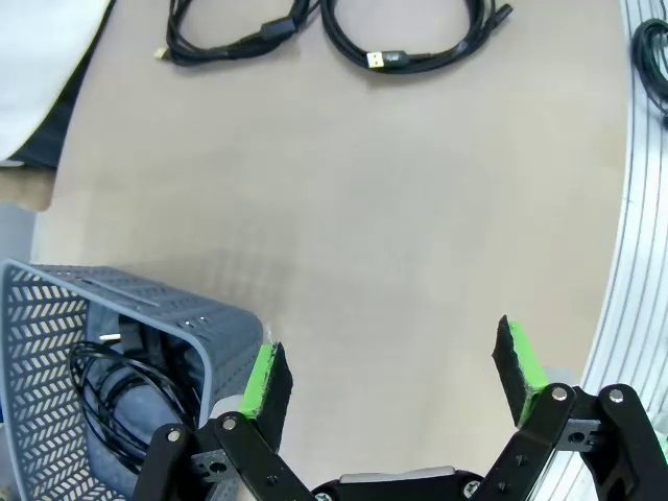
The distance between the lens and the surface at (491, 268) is 300 millimeters.
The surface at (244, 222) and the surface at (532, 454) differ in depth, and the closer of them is the surface at (532, 454).
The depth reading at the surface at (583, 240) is 288 millimeters.
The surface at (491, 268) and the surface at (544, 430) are 242 millimeters apart.
